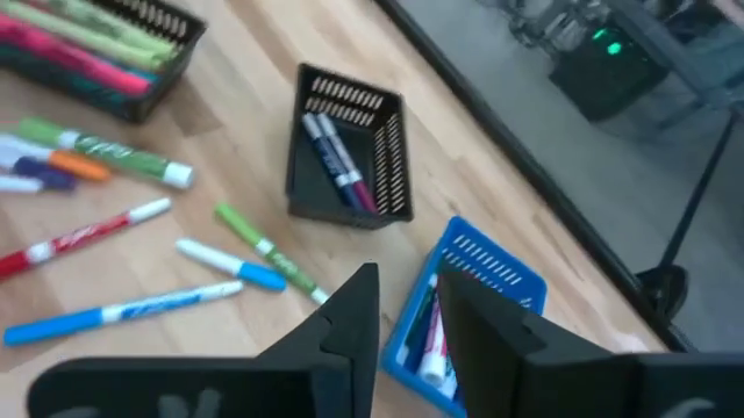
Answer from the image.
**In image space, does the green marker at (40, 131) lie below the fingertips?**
nope

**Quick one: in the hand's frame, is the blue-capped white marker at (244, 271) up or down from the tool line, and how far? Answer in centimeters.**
8.9 centimetres down

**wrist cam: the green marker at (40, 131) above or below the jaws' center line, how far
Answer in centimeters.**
1.5 centimetres up

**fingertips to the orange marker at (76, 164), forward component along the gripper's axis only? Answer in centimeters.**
around 17.4 centimetres

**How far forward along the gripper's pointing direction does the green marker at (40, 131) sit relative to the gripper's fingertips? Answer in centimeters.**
around 17.9 centimetres

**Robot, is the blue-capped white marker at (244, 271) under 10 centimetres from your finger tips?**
nope

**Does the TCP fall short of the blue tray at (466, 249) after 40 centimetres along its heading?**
nope

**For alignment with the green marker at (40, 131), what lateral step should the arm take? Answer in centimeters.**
25.4 centimetres left

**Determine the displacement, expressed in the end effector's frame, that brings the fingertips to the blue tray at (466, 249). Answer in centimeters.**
7.8 centimetres right, then 10.4 centimetres down, then 23.1 centimetres forward

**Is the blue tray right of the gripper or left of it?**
right

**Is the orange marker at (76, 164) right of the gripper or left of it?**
left

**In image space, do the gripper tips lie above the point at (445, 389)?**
yep

